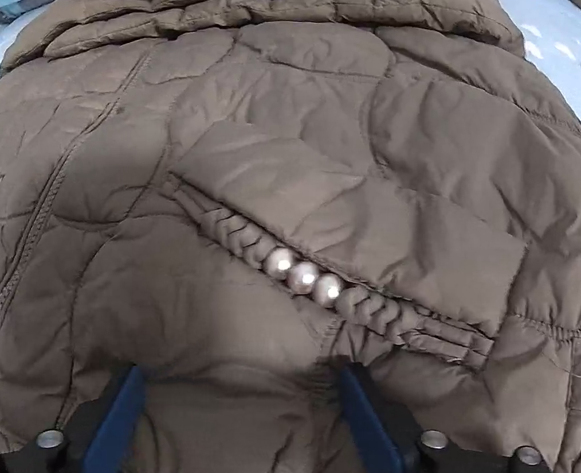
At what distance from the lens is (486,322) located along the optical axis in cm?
9.6

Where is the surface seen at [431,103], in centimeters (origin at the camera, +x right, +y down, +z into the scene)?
(6.6, -6.2, 14.5)

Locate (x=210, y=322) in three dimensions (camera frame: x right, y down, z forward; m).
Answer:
(-0.025, 0.027, 0.107)

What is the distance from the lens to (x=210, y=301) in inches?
4.34

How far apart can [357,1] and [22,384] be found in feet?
0.902

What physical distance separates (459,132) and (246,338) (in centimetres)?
11.9

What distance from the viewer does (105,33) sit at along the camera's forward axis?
21.7cm

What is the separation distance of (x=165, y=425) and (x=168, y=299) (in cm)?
4.2

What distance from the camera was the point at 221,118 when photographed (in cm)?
15.5

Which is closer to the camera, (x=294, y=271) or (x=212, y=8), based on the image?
(x=294, y=271)

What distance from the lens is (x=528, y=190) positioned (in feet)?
0.378

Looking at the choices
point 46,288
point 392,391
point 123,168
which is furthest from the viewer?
point 123,168

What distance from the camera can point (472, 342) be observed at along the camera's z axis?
0.314 ft

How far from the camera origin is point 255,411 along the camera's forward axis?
0.308 ft

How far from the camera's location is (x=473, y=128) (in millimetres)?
134

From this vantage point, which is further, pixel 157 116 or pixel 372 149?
pixel 157 116

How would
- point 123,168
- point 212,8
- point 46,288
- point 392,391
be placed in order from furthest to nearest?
point 212,8
point 123,168
point 46,288
point 392,391

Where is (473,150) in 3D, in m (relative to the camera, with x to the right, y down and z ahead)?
(0.076, -0.037, 0.128)

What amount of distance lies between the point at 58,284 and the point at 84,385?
0.147 ft

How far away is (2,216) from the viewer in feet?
0.470

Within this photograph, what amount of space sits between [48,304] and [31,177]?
3.41 inches

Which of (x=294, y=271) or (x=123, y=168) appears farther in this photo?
(x=123, y=168)

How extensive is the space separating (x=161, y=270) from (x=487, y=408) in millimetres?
118
